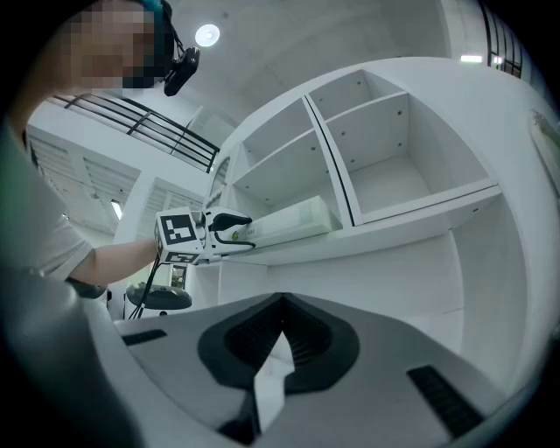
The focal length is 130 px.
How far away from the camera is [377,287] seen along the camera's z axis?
1.041ft

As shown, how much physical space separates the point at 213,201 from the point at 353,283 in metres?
0.69

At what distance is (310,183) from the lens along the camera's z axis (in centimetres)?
54.0

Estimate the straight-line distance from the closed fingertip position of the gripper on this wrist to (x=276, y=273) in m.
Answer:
0.47

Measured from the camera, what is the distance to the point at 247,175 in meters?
0.49

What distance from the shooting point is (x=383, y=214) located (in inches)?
6.76

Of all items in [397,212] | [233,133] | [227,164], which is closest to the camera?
[397,212]

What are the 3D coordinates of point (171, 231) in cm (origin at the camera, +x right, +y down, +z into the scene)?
(-17.5, 1.1, 17.3)

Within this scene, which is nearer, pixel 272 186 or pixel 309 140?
pixel 309 140

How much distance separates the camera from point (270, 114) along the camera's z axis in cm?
124.6

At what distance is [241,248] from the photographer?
27.7 cm

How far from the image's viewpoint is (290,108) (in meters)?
0.49

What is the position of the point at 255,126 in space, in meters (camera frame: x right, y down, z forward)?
(-0.330, -1.224, 1.406)

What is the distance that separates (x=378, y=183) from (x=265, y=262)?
510 millimetres

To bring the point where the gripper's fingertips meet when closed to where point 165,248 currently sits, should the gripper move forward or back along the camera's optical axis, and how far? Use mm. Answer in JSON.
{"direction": "forward", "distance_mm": 50}

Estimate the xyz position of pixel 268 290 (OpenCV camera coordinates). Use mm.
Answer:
(-59, 291, 542)

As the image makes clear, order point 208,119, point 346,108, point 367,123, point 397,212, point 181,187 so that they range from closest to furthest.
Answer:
point 397,212, point 367,123, point 346,108, point 181,187, point 208,119

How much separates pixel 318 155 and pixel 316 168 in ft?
0.20

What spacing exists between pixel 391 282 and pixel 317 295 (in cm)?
24.2

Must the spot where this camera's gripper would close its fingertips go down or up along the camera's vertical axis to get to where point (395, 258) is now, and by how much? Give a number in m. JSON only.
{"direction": "down", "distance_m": 0.046}

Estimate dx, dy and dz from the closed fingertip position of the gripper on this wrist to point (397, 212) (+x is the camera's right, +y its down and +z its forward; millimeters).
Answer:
(179, -72, 52)

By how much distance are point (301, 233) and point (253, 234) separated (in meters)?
0.12

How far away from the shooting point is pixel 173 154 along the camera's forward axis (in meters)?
1.79

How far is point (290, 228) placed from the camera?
24.5cm

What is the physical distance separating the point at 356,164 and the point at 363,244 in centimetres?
33.2

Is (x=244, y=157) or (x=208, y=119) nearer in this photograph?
(x=244, y=157)
